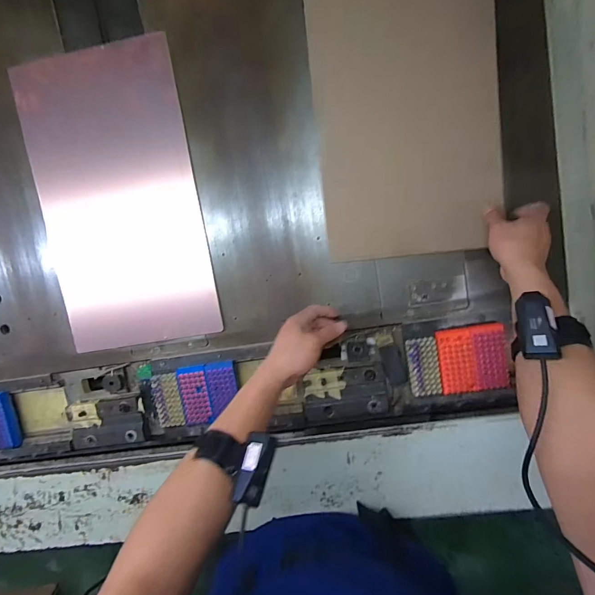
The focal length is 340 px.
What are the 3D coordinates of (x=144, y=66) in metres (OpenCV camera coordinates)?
(-0.255, -0.386, 0.543)

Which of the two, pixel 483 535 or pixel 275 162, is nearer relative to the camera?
pixel 275 162

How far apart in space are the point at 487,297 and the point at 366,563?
433 mm

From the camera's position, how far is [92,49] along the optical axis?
1.755ft

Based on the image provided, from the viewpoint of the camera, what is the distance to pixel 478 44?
1.646 feet

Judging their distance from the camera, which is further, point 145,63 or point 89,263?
point 89,263

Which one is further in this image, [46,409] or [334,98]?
[46,409]

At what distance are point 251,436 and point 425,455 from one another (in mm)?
344

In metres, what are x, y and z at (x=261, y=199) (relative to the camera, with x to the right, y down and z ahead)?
(-0.063, -0.173, 0.580)

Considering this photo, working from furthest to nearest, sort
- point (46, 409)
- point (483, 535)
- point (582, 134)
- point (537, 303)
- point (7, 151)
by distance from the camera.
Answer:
point (483, 535) > point (46, 409) > point (7, 151) > point (582, 134) > point (537, 303)

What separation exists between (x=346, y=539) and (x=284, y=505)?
0.163 m

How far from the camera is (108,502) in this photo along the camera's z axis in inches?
25.57

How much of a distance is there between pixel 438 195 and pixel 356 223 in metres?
0.143

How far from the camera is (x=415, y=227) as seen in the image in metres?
0.573

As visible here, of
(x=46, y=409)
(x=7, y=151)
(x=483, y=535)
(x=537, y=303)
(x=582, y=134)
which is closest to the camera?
(x=537, y=303)

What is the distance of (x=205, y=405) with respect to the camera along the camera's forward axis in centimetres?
63.7

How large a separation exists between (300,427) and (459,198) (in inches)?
19.34

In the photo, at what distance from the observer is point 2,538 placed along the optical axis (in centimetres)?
68.4

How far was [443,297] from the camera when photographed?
58.5 cm

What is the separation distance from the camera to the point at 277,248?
0.592 meters

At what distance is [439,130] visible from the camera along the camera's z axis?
0.538 metres

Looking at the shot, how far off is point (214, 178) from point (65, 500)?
26.04 inches

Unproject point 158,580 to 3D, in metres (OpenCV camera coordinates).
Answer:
(-0.121, 0.245, 0.305)
